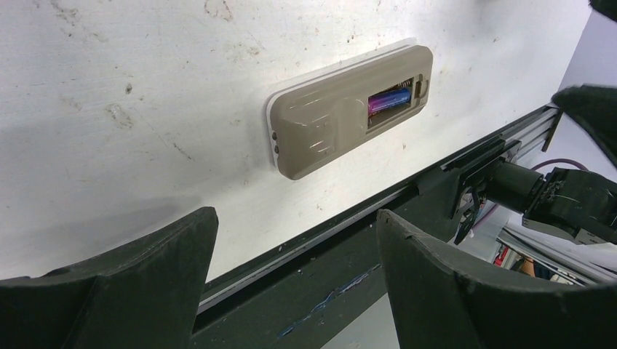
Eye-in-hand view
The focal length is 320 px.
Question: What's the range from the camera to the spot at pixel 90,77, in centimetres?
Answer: The camera is 11.0 centimeters from the spot at pixel 90,77.

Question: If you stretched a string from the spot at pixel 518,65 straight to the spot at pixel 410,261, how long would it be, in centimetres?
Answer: Roughly 39.3 centimeters.

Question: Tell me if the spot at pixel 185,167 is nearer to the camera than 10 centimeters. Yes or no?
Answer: No.

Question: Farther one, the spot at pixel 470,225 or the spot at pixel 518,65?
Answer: My answer is the spot at pixel 470,225.

